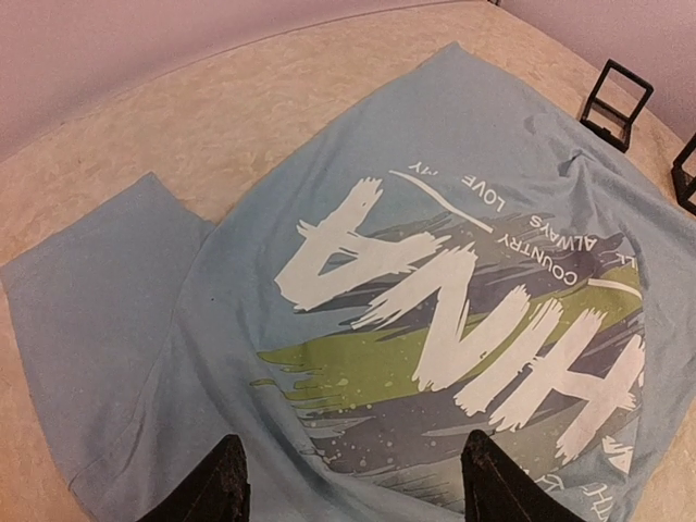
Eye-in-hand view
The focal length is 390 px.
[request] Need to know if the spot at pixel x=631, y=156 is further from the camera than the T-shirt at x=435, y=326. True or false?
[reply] true
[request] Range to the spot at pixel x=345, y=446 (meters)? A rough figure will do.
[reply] 0.20m
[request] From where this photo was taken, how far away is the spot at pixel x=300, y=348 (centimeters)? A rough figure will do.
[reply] 23cm
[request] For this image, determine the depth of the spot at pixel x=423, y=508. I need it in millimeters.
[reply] 172mm
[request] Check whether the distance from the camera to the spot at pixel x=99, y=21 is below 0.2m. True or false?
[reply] false
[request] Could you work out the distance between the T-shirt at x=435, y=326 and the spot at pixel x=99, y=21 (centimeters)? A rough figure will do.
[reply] 46cm
